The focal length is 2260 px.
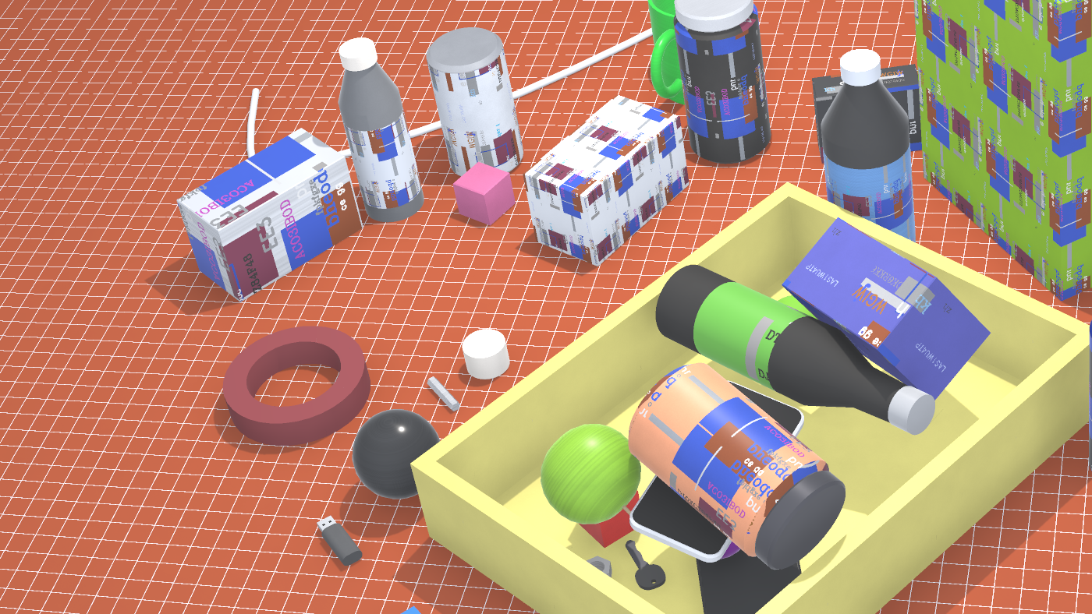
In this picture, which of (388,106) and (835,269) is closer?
(835,269)

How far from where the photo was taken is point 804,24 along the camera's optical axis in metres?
2.084

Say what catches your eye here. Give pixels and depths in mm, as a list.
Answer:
- box (271,213): 1874 mm
- can (475,100): 1914 mm

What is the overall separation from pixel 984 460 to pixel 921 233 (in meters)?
0.323

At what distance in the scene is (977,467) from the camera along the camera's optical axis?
60.96 inches

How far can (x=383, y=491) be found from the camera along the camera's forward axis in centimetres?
165.5

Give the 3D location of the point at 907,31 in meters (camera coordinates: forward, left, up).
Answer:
(2.050, -0.328, 0.251)

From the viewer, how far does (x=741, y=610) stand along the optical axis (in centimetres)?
153.5

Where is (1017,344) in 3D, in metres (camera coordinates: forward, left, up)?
(1.657, -0.346, -0.028)

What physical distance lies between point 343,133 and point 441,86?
0.584 ft

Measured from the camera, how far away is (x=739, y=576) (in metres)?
1.559

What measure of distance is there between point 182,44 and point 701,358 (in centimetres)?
73.7

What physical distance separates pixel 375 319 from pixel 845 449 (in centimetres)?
42.2

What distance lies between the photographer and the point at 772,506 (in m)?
1.464

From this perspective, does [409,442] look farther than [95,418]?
No

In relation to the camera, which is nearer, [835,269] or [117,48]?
[835,269]

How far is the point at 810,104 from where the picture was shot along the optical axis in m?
1.987

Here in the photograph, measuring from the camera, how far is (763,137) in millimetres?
1931
